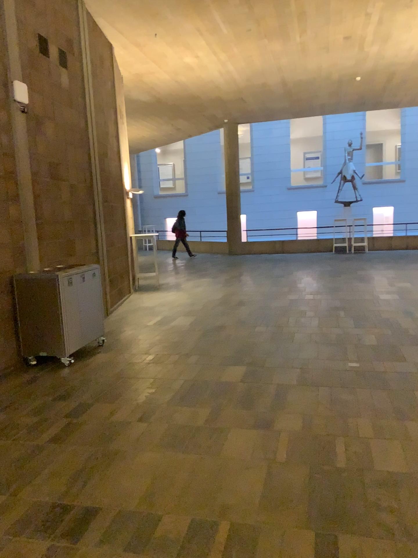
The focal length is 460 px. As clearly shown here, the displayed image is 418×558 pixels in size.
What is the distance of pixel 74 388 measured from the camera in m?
4.27

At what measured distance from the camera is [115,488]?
266 cm

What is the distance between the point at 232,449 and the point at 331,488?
28.0 inches

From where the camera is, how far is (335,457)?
113 inches

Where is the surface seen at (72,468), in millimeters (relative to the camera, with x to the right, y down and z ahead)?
(-850, 1220, 2883)

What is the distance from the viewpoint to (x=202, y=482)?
106 inches

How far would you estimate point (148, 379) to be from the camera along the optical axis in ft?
14.4

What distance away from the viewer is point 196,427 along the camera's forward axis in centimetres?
338

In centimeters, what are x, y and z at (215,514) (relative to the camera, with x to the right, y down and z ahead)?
(4, 125, 238)

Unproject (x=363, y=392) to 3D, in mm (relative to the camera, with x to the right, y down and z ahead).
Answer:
(1295, 993, 3846)

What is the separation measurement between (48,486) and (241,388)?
1856 millimetres

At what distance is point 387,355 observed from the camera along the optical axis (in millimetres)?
4652

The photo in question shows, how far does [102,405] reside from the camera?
3.84 m

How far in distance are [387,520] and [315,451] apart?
717 mm

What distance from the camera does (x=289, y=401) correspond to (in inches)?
148
